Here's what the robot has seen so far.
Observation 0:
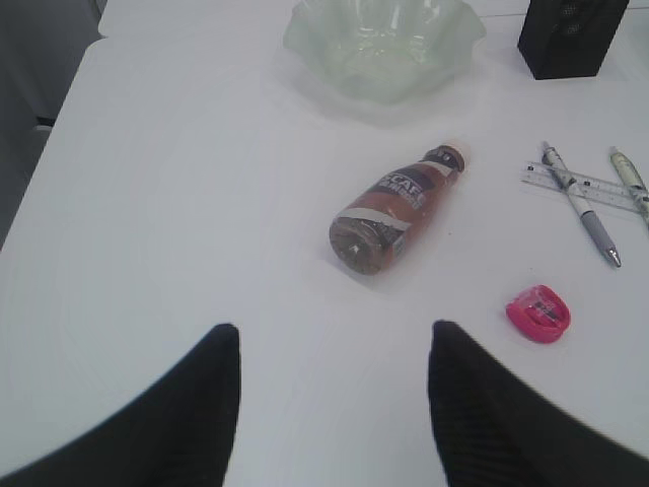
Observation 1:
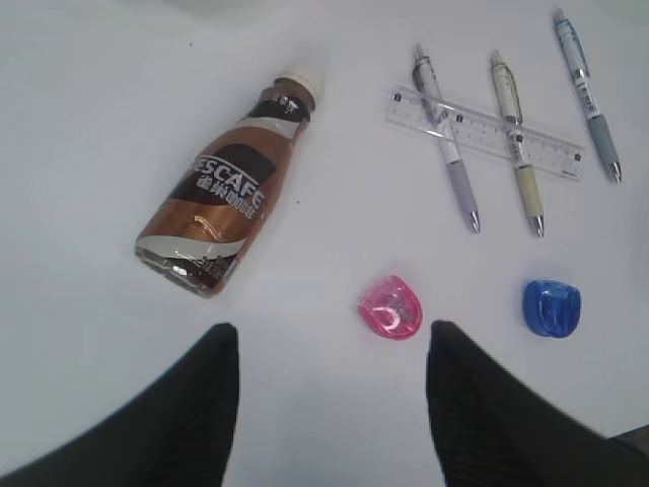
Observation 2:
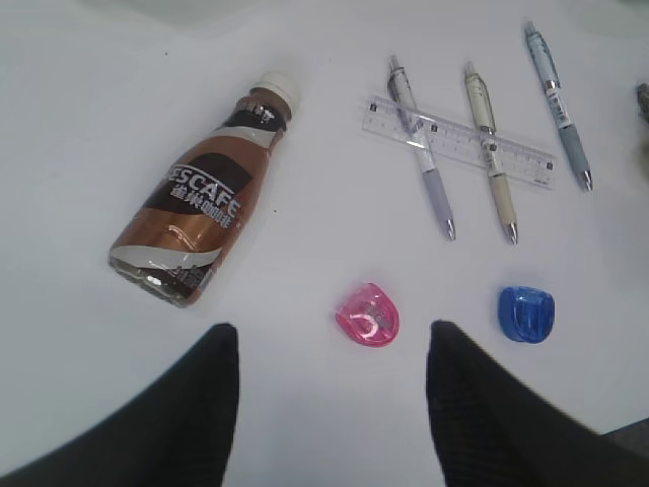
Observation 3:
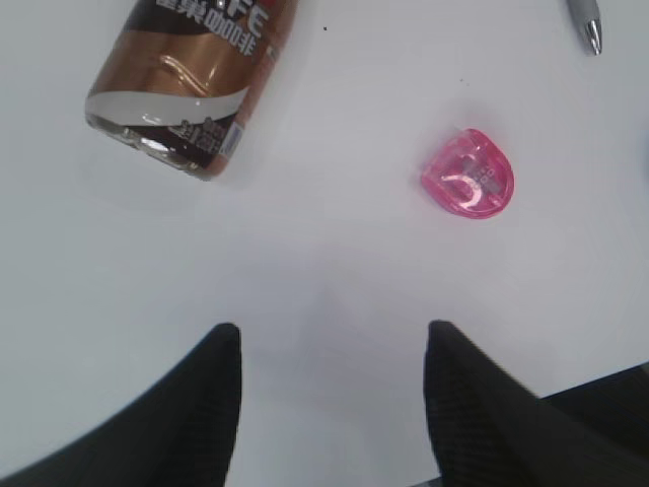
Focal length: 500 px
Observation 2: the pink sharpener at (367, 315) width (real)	1.6 inches
